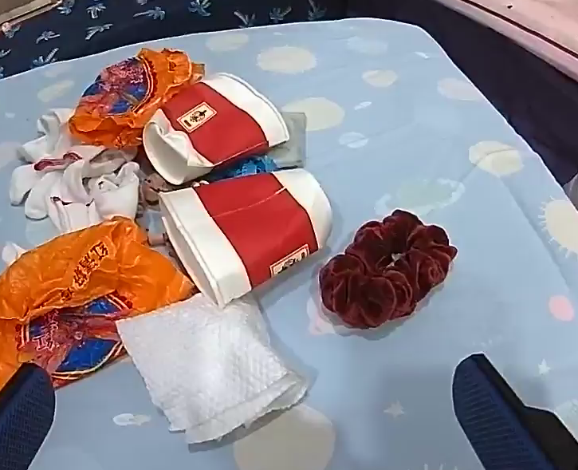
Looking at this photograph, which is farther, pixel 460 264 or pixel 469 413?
pixel 460 264

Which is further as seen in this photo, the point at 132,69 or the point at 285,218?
the point at 132,69

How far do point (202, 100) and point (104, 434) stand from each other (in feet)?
0.802

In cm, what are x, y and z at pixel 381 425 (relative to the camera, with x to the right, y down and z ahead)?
(4.8, 9.7, 23.5)

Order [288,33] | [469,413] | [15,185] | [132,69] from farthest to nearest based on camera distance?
1. [288,33]
2. [132,69]
3. [15,185]
4. [469,413]

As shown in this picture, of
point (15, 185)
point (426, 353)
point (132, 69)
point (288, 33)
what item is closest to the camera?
point (426, 353)

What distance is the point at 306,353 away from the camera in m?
0.266

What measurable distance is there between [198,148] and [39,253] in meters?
0.132

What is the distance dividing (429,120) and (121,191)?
0.265 meters

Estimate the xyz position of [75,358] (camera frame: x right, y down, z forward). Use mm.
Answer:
(-123, 73, 261)

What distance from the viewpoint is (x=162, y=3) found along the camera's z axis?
724 millimetres

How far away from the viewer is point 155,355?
23.9cm

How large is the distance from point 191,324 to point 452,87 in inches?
13.82

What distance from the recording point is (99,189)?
0.340m

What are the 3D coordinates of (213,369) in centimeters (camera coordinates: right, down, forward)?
(-3.6, 6.6, 23.3)

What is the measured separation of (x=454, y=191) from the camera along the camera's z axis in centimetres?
34.8

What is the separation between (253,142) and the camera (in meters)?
0.344

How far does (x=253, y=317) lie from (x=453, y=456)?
0.423ft

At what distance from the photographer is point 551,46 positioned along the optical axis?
478mm

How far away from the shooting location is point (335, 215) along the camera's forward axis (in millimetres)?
335

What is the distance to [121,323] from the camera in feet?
0.808

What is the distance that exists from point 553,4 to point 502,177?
368 millimetres

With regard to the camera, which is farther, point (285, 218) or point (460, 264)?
point (460, 264)
